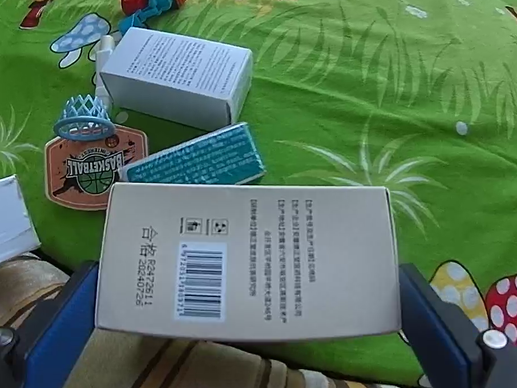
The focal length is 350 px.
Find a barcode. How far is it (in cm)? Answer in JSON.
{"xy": [201, 262], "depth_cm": 10.2}
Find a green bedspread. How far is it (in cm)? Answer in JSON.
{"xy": [442, 55], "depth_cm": 24.3}
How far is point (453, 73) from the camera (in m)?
0.234
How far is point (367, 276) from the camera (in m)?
0.099
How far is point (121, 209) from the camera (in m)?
0.109
